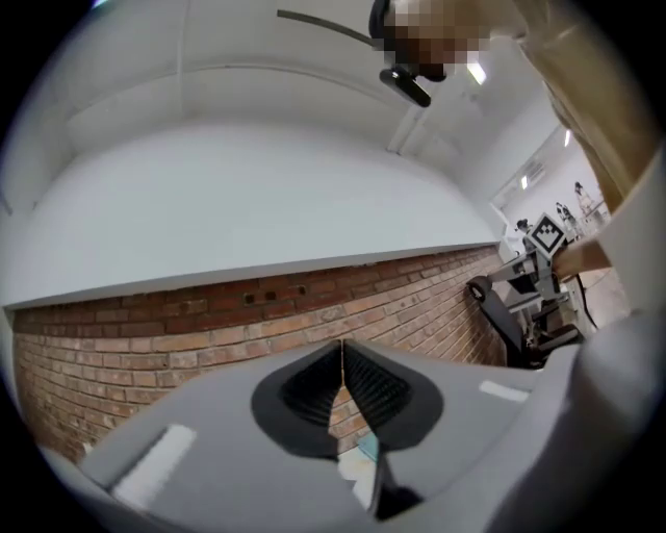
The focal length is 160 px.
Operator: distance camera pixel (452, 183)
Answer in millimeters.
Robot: 2003 millimeters
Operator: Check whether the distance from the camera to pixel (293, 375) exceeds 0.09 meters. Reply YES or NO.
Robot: NO
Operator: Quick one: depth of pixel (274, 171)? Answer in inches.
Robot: 26.0 inches
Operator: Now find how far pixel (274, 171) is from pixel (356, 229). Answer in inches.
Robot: 19.3 inches
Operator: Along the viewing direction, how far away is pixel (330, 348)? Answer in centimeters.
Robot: 9.9 centimeters
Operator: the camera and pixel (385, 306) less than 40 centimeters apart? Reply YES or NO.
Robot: NO
